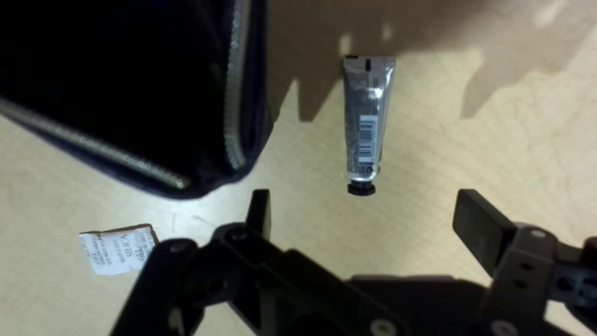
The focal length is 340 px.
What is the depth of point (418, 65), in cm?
19.7
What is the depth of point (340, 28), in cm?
18.8
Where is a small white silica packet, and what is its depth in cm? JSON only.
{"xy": [119, 249], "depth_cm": 23.5}
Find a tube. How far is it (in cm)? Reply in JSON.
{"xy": [365, 121], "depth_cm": 19.7}
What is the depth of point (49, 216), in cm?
22.7
